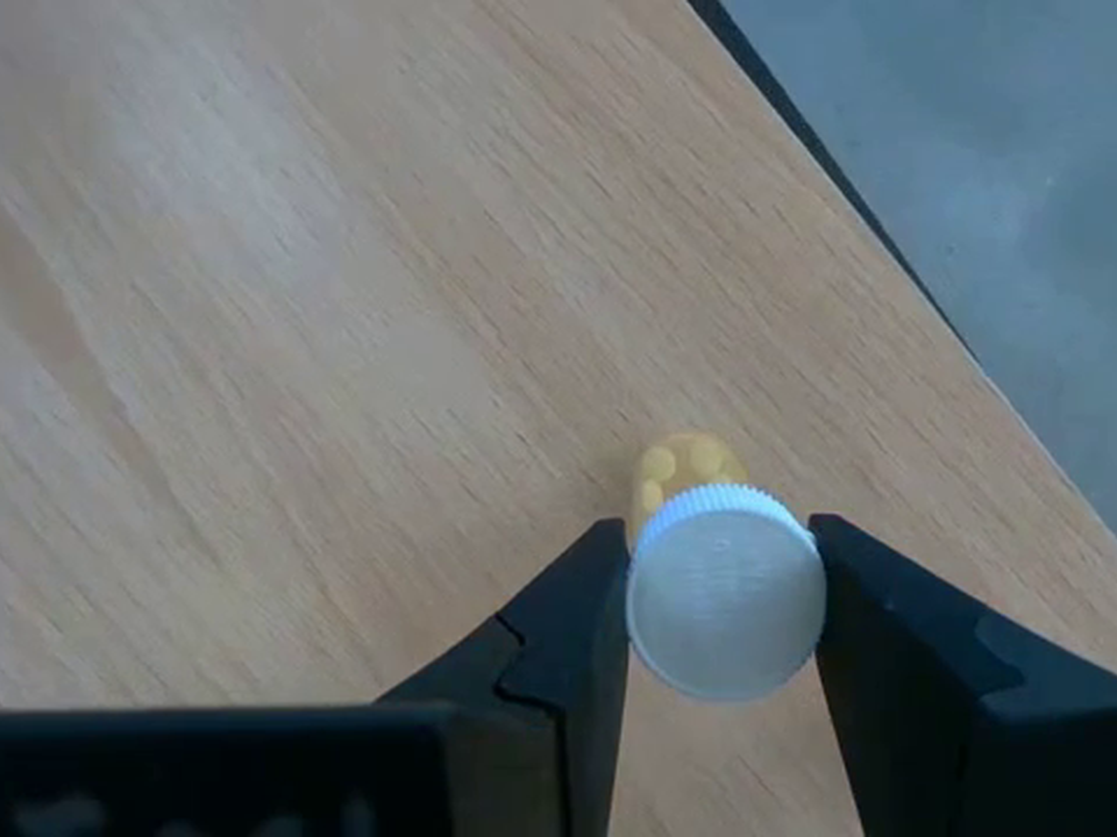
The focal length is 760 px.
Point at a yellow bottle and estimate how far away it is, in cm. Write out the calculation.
Position in the image: (724, 589)
Endpoints: (629, 567), (822, 567)
Apparent size = 822 - 629 = 193 px
Physical size ≈ 2.4 cm
Distance = focal length × physical size / apparent size = 760 × 2.4 / 193 = 9.5 cm
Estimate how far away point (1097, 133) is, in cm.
120.0
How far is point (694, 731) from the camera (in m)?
0.16
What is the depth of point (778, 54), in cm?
115.1
